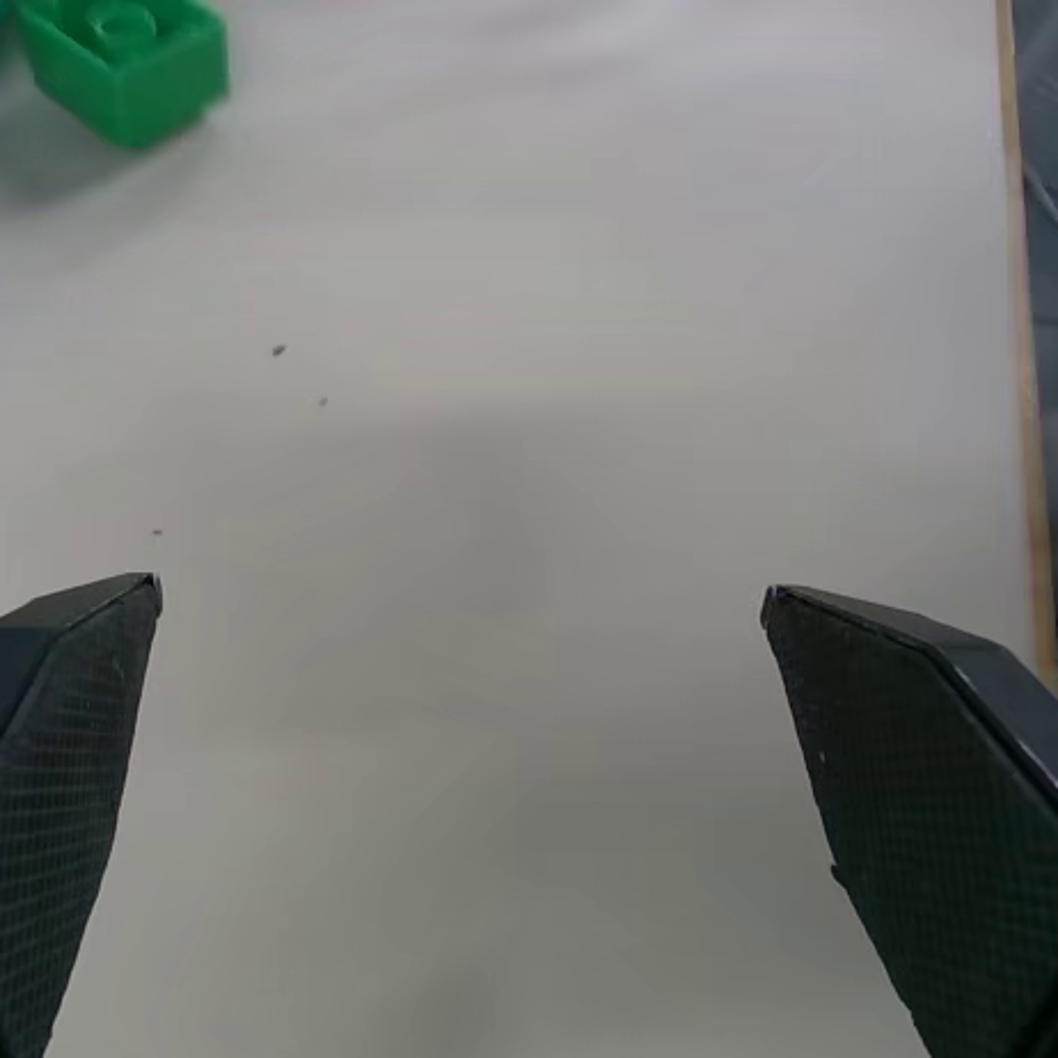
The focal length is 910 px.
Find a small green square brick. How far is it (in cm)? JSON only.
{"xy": [133, 67], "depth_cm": 18.6}
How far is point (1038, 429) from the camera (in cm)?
18.1
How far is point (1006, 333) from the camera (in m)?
0.189
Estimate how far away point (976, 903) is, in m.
0.066
